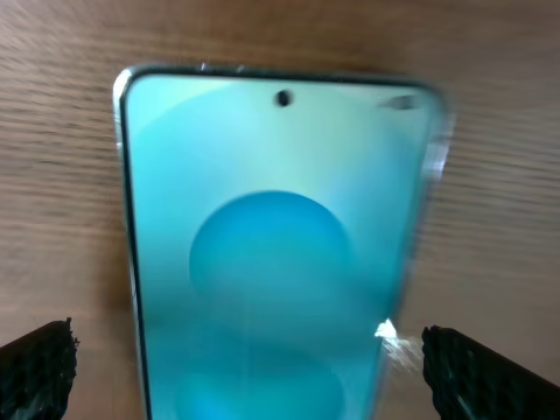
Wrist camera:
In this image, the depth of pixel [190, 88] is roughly 3 inches.
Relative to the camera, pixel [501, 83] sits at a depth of 4 inches.
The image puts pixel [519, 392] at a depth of 3 inches.
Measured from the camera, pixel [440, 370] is 4 inches away.
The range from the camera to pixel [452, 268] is 4 inches.
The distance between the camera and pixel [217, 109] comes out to 3 inches.
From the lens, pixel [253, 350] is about 4 inches away.
